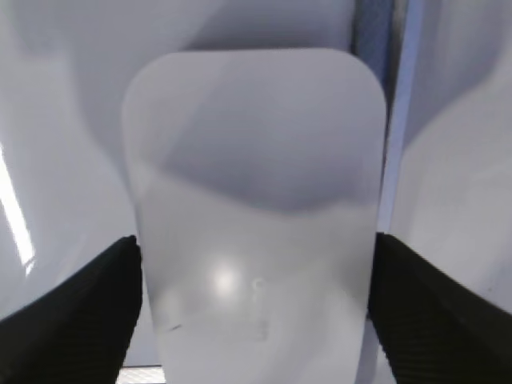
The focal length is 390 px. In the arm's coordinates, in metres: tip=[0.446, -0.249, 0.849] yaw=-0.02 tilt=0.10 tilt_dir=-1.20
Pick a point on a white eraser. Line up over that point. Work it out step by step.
White eraser: at (256, 184)
Where the gripper would land: (254, 259)
Offset right in the image ≈ 0.000 m
Offset up in the image ≈ 0.031 m
Image right, in the arm's axes = (cos(yaw), sin(yaw)) = (cos(-0.02), sin(-0.02)) = (1.000, -0.020)
Image up, in the arm's axes = (-sin(yaw), cos(yaw)) = (0.020, 1.000)
Move = offset right × image right + offset up × image up = 0.000 × (1.000, -0.020) + 0.031 × (0.020, 1.000) = (0.001, 0.031) m
Target = tip + move = (0.446, -0.249) + (0.001, 0.031) = (0.447, -0.218) m
Length of the move = √(0.001² + 0.031²) = 0.031 m
Lined up before the move (within 0.02 m)? 0.031 ≥ 0.02, so no
